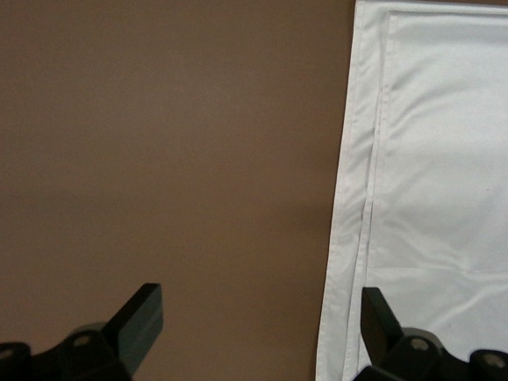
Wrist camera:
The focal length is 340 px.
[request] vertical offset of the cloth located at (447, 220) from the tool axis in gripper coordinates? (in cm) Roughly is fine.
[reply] 3 cm down
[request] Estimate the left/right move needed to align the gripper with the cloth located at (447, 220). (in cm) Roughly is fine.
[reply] 25 cm right
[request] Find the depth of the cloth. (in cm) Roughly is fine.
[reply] 49 cm
